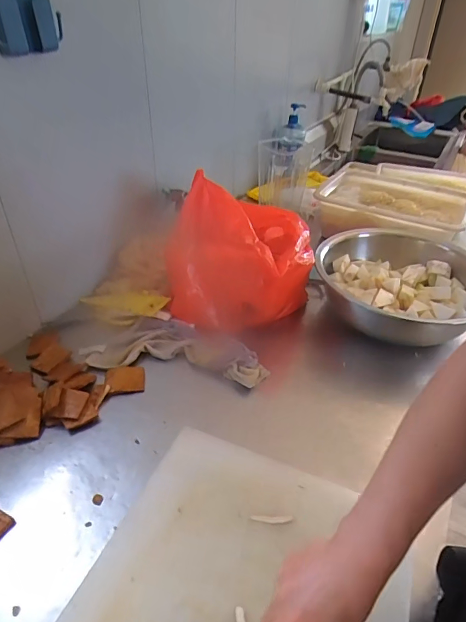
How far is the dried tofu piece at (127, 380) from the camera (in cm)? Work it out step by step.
Opposite edges: (104, 382), (145, 378)
True size ≈ 7.4 cm
Size in the image = √((145 − 104)² + (382 − 378)²) = 41 px
Focal length ≈ 410 px
Distance = focal length × true size / size in the image = 410 × 7.4 / 41 = 74.0 cm
